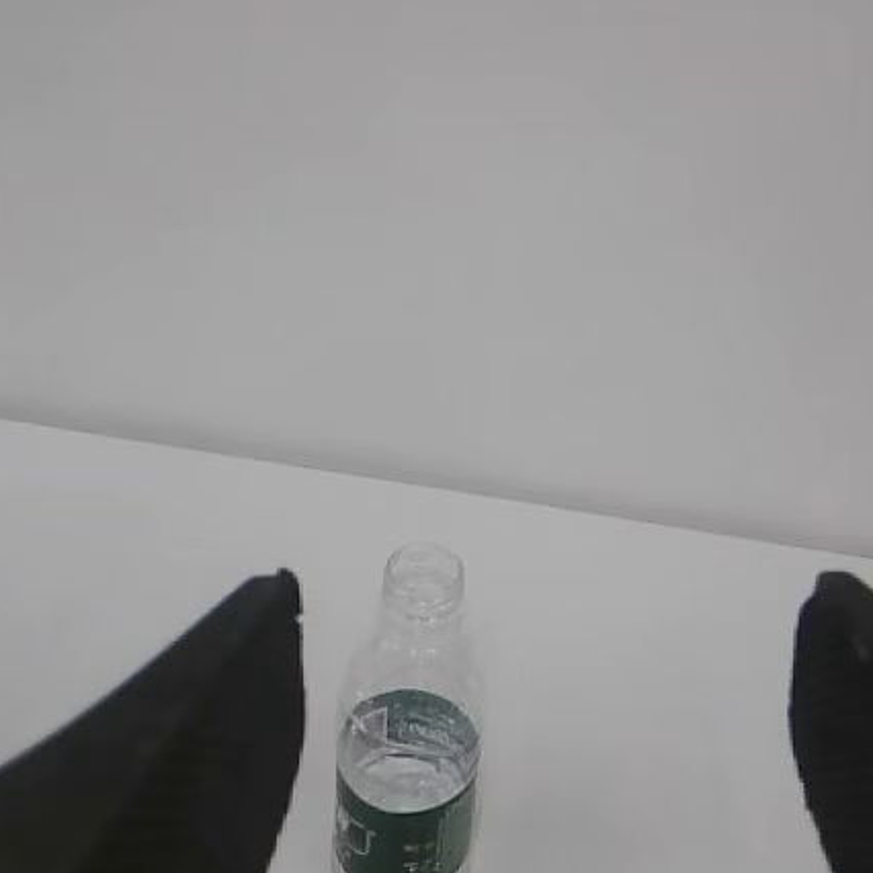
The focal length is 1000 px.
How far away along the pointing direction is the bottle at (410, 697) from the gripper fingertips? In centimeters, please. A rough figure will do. 20 centimeters
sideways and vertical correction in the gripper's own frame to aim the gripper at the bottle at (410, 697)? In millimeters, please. 47 millimeters to the left / 184 millimeters down
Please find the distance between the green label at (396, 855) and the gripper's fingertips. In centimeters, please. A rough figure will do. 32 centimeters
